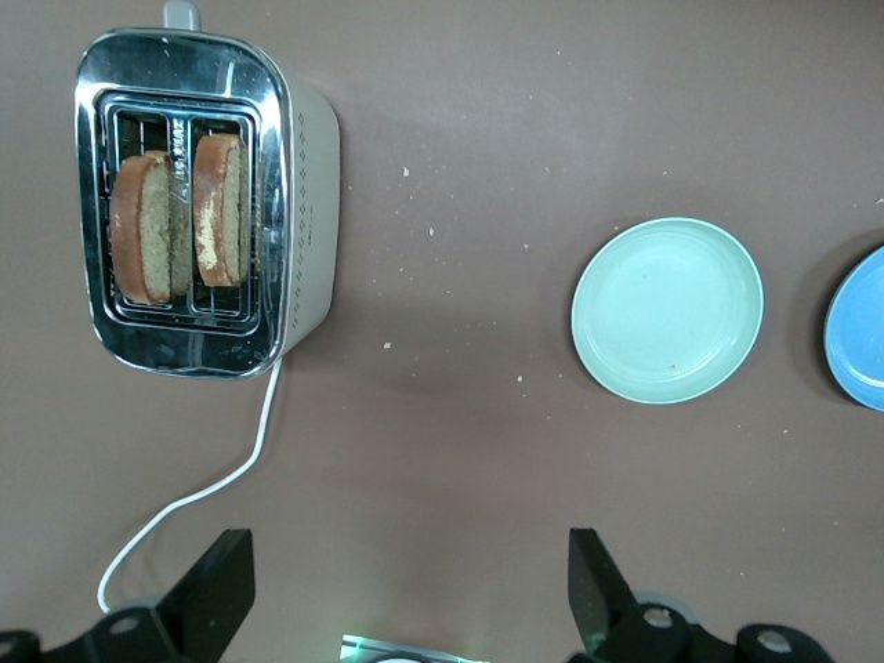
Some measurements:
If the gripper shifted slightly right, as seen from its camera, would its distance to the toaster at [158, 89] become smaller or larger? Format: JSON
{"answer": "larger"}

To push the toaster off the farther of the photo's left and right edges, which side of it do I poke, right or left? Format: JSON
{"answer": "left"}

